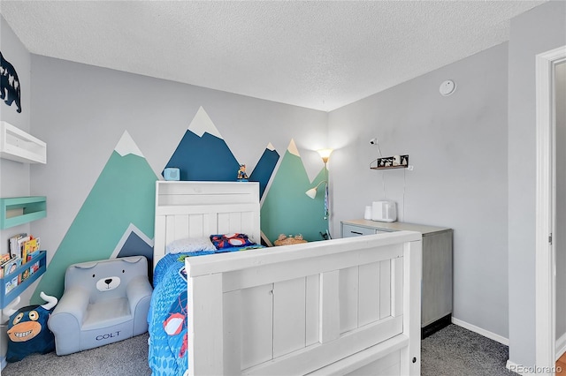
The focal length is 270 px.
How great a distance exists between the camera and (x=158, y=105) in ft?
9.16

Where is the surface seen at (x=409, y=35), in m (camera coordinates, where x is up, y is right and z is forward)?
(1.16, 0.96, 2.01)

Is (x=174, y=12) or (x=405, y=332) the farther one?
(x=174, y=12)

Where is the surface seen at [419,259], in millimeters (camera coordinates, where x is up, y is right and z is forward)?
(-329, 625, 1212)

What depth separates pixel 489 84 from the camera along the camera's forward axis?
2.20 metres

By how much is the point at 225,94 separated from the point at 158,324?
8.21 ft

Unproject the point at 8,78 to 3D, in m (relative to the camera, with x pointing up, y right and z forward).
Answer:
(0.79, -1.98, 1.91)

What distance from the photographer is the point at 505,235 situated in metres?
2.11

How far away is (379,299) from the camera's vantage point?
45.0 inches

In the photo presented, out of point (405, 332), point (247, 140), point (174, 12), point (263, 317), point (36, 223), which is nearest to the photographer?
point (263, 317)

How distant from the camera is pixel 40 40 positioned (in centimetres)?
208

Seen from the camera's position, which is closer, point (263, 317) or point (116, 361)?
point (263, 317)

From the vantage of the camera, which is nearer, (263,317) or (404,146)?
(263,317)

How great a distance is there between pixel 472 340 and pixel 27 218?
3.60 m

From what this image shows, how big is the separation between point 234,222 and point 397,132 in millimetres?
2075

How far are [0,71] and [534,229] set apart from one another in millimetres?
3671

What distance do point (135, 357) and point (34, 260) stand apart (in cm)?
113

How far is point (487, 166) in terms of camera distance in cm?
222

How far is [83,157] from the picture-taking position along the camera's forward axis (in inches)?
97.6

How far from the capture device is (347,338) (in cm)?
103

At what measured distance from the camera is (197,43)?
2105 millimetres

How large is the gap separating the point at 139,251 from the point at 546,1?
3740 mm

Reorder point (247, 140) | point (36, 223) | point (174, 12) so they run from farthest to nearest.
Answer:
1. point (247, 140)
2. point (36, 223)
3. point (174, 12)
